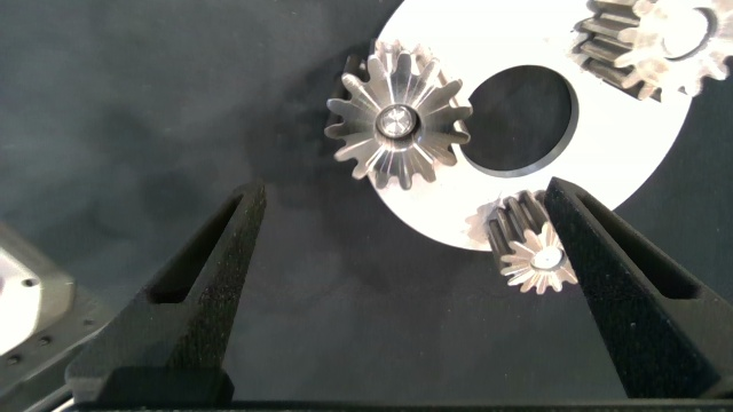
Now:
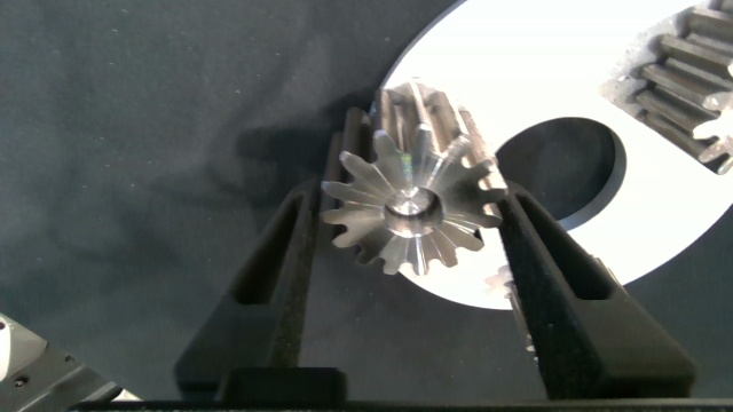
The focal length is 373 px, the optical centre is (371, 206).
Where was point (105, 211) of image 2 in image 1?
[143, 153]
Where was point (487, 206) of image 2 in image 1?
[456, 123]
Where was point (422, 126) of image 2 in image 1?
[403, 51]
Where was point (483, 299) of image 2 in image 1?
[466, 239]
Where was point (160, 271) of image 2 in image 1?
[185, 213]
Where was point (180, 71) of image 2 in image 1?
[215, 27]
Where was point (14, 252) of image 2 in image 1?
[63, 192]
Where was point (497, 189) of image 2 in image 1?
[463, 107]
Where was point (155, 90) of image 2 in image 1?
[194, 44]
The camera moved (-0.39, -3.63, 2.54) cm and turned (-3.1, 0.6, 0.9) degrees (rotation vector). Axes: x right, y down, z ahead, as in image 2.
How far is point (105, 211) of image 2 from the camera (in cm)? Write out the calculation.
Same point in image 1: (143, 153)
Lens distortion: small
With the camera's turn undone = (143, 153) rotated by (3.1, -0.6, -0.9) degrees = (135, 136)
Disparity in y = 136 - 211 = -75 px
Pixels from centre = 136 - 206 = -70 px
Depth = (focal length × move down - pixels from centre × move ahead) / disparity = (373 × (-3.63) - (-70) × 2.54) / (-75) = (-1353.99 - (-177.8)) / (-75) = -1176.19 / (-75) = 15.7 cm
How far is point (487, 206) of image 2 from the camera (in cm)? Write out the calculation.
Same point in image 1: (456, 123)
Lens distortion: small
With the camera's turn undone = (456, 123) rotated by (3.1, -0.6, -0.9) degrees = (452, 100)
Disparity in y = 100 - 206 = -106 px
Pixels from centre = 100 - 206 = -106 px
Depth = (focal length × move down - pixels from centre × move ahead) / disparity = (373 × (-3.63) - (-106) × 2.54) / (-106) = (-1353.99 - (-269.24)) / (-106) = -1084.75 / (-106) = 10.2 cm
